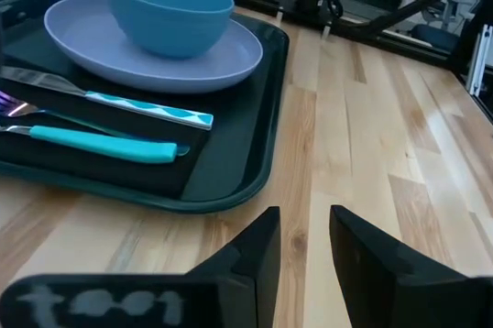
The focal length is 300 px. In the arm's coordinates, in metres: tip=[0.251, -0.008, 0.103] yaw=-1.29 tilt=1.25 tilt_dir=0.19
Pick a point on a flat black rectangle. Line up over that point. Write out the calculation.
Flat black rectangle: at (97, 165)
Going straight down, the gripper lands: below the image
Offset right in the image ≈ -0.127 m
Offset up in the image ≈ 0.096 m
Image right, in the arm's axes = (cos(yaw), sin(yaw)) = (cos(-1.29), sin(-1.29)) = (0.277, -0.961)
Image up, in the arm's axes = (-sin(yaw), cos(yaw)) = (0.961, 0.277)
Move = offset right × image right + offset up × image up = -0.127 × (0.277, -0.961) + 0.096 × (0.961, 0.277) = (0.057, 0.149) m
New position = tip + move = (0.251, -0.008) + (0.057, 0.149) = (0.308, 0.141) m
Distance to move = √(0.057² + 0.149²) = 0.160 m
Lined up before the move (within 0.02 m)? 0.160 ≥ 0.02, so no
